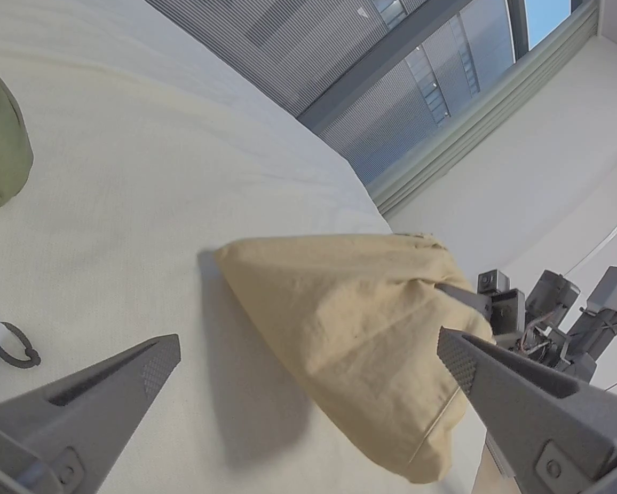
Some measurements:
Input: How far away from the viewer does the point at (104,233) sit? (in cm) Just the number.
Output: 20.9
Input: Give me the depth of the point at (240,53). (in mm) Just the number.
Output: 1034
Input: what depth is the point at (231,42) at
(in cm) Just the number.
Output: 97.3
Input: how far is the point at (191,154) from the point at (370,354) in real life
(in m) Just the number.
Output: 0.353
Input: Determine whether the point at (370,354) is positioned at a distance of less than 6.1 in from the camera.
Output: nope
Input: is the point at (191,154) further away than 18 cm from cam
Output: yep
